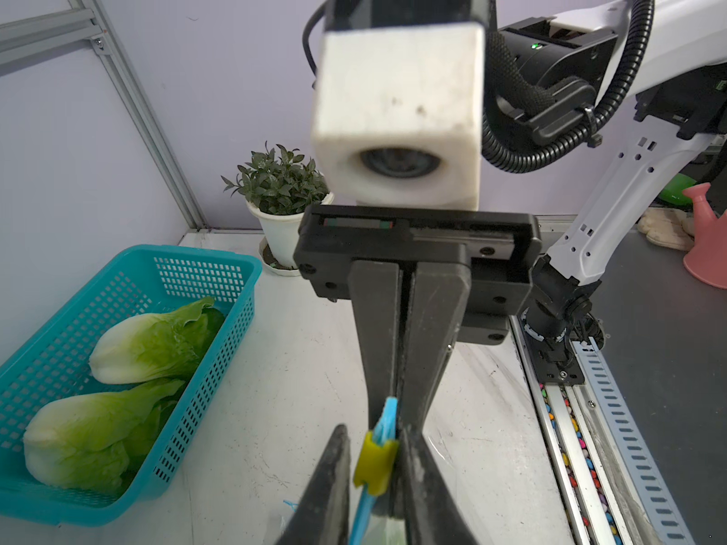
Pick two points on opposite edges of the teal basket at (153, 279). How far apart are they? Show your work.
Real span ≈ 27.2 cm
Opposite edges: (47, 322), (181, 460)
Span in the image = √((181 - 47)² + (460 - 322)²) = 192 px
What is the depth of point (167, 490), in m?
0.393
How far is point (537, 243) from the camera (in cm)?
12.8
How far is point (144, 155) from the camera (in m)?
0.632
